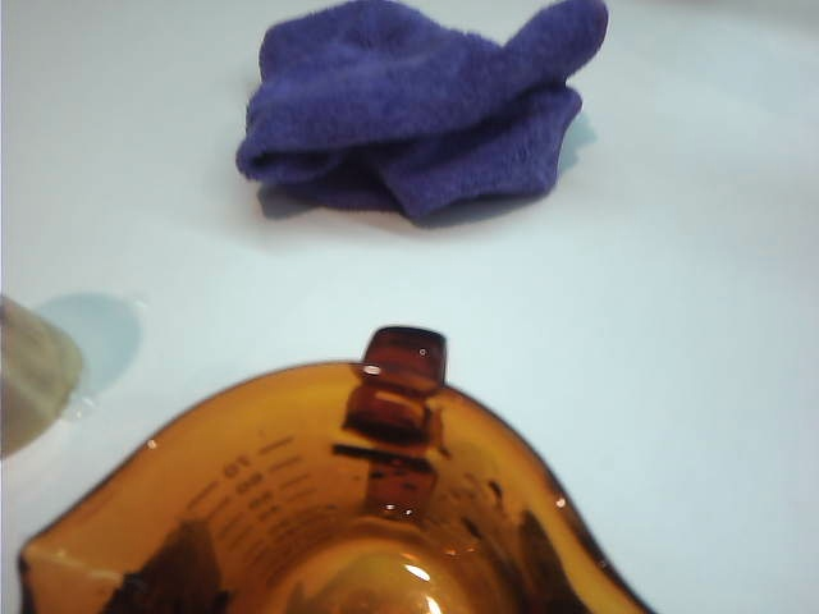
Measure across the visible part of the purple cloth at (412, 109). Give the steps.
Real size ~ 12.7 cm
Edges: (247, 109), (579, 109)
Size in pixels = 579 - 247 = 332 px
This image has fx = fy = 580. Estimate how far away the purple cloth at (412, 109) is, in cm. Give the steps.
Distance = focal length * real size / size in pixels = 580 * 12.7 / 332 = 22.2 cm
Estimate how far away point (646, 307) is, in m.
0.20
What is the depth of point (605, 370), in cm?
18.4
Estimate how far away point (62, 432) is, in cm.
16.4
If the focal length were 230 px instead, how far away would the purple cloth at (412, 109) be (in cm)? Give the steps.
Distance = focal length * real size / size in pixels = 230 * 12.7 / 332 = 8.8 cm
